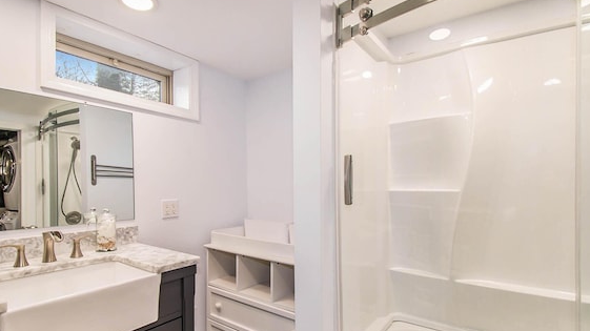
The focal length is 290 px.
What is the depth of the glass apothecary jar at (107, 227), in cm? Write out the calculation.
Opposite edges: (105, 208), (107, 251)
Actual size ≈ 23.0 cm
Apparent size = √((107 - 105)² + (251 - 208)²) = 43 px
Distance = focal length · actual size / apparent size = 290 · 23.0 / 43 = 155.1 cm
